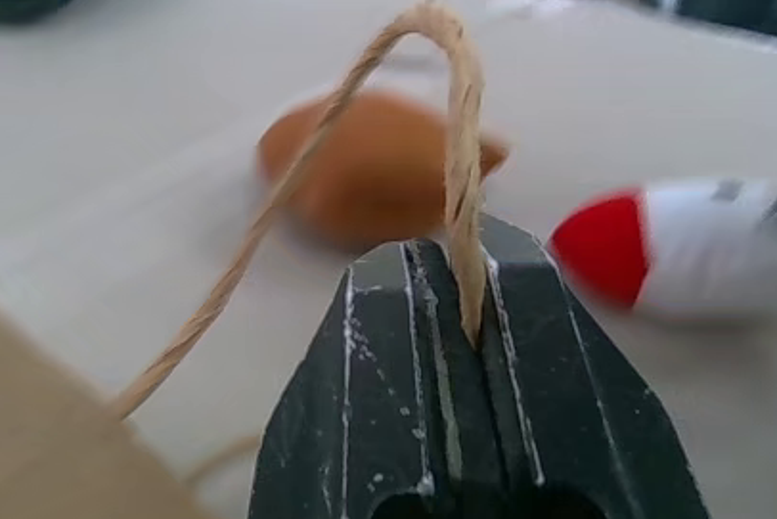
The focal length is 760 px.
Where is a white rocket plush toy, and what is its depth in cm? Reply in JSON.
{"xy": [688, 251], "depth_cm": 25.3}
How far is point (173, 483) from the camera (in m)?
0.186
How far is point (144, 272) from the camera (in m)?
0.271
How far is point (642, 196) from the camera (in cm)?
27.0
